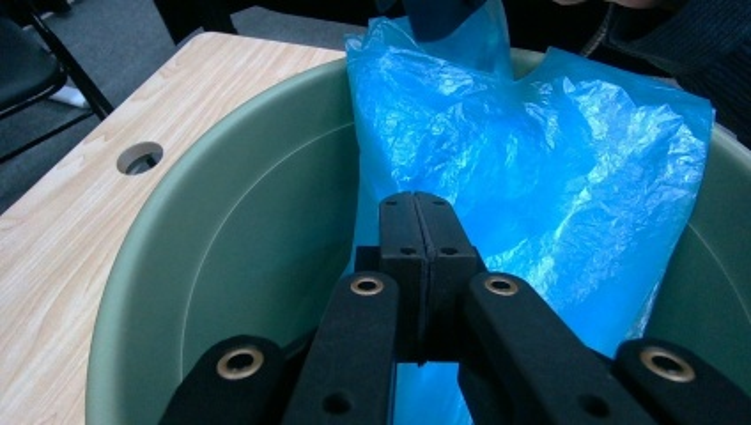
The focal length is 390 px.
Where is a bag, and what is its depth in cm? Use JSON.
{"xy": [532, 177], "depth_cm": 14.5}
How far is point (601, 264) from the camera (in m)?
0.127
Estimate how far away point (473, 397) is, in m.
0.072
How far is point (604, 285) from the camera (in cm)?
12.5
